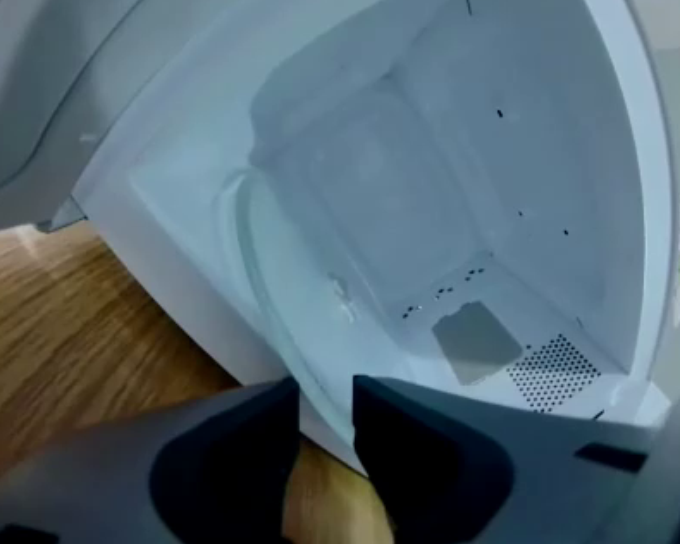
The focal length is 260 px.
Prompt: Which is at less depth: the spot at (424, 284) or the spot at (321, 221)?
Response: The spot at (321, 221)

Prompt: Which has the larger distance to the camera, the spot at (157, 238) or the spot at (365, 200)?
Response: The spot at (365, 200)

Prompt: What's the depth of the spot at (121, 407) in this frame? Roughly is fine.
Response: ~7 centimetres

Prompt: How far away does the spot at (150, 231) sit from the point where this was shot? Roughly is fine.
Response: ~7 centimetres

Prompt: The spot at (424, 284) to the spot at (321, 221), how far? Roughly is fine.
Response: ~18 centimetres

